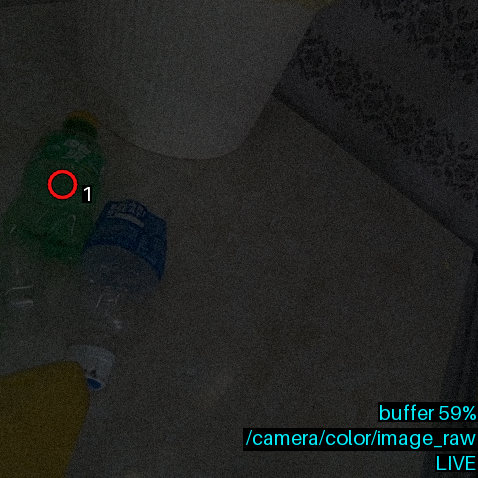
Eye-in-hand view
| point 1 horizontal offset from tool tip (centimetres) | left 17.3 |
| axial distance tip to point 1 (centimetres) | 22.5 |
